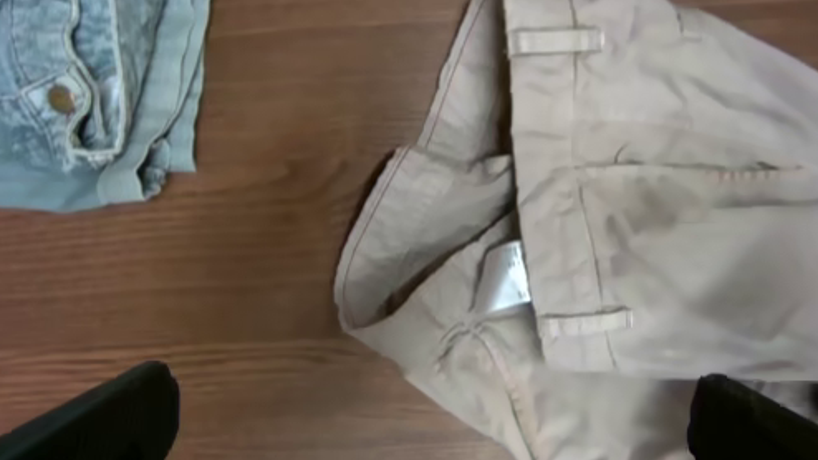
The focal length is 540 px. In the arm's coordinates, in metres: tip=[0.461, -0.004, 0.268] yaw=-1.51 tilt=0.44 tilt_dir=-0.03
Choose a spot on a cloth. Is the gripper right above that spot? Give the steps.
Cloth: pixel (750, 234)
Where the gripper would land: (420, 246)
Offset right in the picture: about 0.195 m
Offset up in the picture: about 0.011 m
Picture right, in the arm's axes = (cos(yaw), sin(yaw)) = (cos(-1.51), sin(-1.51)) = (0.061, -0.998)
Picture up, in the arm's axes = (-sin(yaw), cos(yaw)) = (0.998, 0.061)
Move = offset right * picture right + offset up * picture up = 0.195 * (0.061, -0.998) + 0.011 * (0.998, 0.061) = (0.023, -0.194) m
Target = tip + move = (0.461, -0.004) + (0.023, -0.194) = (0.484, -0.198) m
Length of the move = sqrt(0.023^2 + (-0.194)^2) = 0.195 m
Lined up (within 0.02 m)? 0.195 >= 0.02, so no
